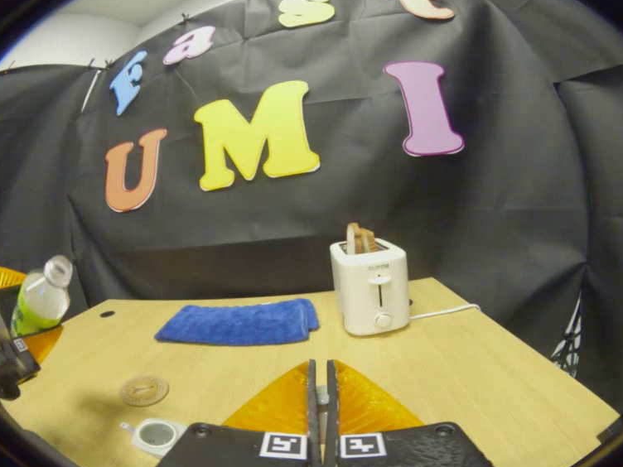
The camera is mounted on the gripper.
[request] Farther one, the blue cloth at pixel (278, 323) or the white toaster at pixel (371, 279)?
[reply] blue cloth
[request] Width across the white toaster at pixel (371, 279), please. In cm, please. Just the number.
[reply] 12.4
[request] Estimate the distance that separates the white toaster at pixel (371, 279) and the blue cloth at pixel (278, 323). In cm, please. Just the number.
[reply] 23.5
